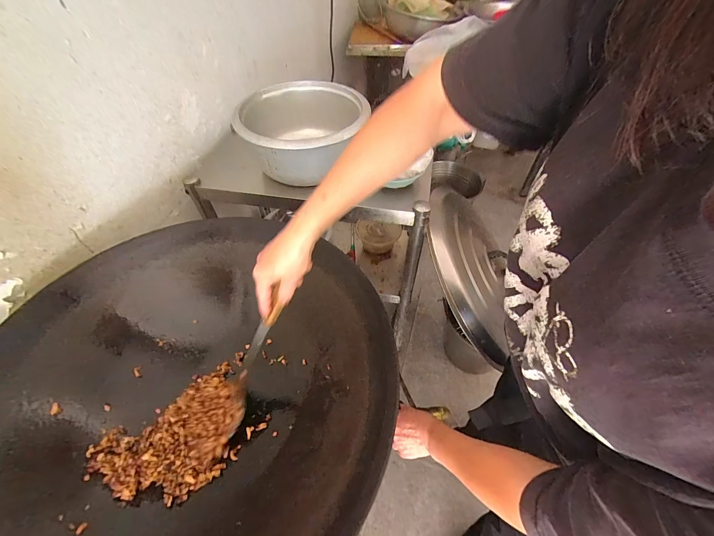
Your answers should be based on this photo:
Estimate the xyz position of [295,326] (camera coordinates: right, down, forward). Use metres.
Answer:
(-0.115, 0.109, 0.581)

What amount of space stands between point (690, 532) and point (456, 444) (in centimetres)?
29.8

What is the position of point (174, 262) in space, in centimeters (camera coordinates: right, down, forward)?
(-35.5, -1.1, 60.5)

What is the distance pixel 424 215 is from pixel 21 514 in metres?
0.747

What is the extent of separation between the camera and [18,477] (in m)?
0.405

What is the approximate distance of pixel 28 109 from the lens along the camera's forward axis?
1.638ft

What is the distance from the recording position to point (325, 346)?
53.7cm

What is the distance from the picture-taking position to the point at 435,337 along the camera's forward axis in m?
1.330

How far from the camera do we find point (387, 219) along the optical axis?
70.0 cm

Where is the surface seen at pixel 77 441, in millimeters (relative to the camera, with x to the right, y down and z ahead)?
(-415, 257, 461)

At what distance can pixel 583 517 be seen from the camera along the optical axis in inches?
8.77

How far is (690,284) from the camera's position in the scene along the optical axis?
144 millimetres

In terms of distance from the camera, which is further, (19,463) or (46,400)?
(46,400)

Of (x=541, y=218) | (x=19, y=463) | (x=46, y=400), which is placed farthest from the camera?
(x=46, y=400)

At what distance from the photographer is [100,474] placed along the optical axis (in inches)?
17.43

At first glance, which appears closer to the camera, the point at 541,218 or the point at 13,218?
the point at 541,218

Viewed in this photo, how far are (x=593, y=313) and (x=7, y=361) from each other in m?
0.721

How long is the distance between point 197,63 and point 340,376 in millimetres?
838

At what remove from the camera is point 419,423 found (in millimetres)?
513

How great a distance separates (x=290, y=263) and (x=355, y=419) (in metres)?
0.231

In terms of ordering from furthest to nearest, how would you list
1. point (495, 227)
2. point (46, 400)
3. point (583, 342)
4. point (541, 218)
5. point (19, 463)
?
point (495, 227), point (46, 400), point (19, 463), point (541, 218), point (583, 342)

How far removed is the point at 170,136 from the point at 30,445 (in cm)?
64.8

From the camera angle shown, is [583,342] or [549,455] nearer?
[583,342]
